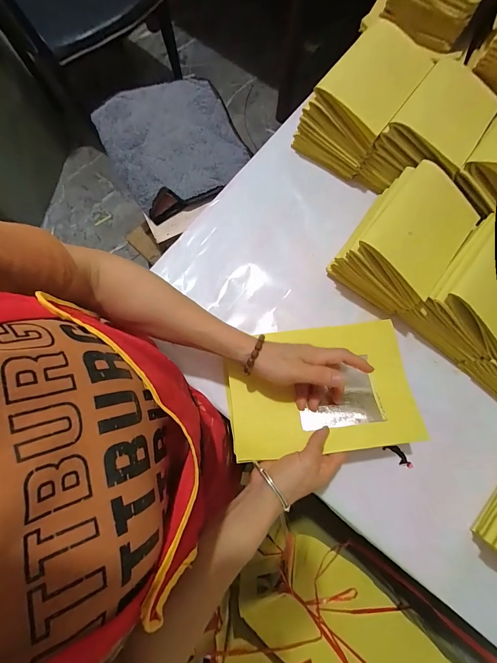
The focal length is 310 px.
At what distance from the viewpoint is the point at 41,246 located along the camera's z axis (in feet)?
0.83

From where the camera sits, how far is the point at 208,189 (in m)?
0.72

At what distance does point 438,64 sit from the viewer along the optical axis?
467mm

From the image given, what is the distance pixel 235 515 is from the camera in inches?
12.29

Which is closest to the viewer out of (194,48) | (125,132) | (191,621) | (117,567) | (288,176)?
(117,567)

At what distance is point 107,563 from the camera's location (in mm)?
148

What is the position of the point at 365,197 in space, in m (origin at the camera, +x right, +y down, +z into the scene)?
(0.195, -0.224, 0.514)

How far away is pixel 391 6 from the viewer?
1.485ft

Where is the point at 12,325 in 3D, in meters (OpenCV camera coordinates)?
(-0.126, -0.003, 0.164)

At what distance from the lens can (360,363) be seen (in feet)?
1.16

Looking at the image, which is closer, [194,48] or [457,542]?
[457,542]

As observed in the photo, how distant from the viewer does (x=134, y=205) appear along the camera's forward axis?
5.090ft

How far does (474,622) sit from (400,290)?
0.43 meters

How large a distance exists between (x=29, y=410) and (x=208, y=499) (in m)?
0.27

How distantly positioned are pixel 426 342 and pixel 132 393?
42.9cm

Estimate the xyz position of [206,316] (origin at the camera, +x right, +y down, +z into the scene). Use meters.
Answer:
(-0.048, -0.017, 0.348)

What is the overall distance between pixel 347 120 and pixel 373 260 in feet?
0.71

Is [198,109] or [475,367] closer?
[475,367]

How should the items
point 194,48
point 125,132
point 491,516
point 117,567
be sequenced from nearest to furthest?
point 117,567, point 491,516, point 125,132, point 194,48

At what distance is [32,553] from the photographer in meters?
0.14

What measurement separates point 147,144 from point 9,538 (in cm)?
84.7

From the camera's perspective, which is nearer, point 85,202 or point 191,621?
point 191,621

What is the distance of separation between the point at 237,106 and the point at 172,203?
1372 mm
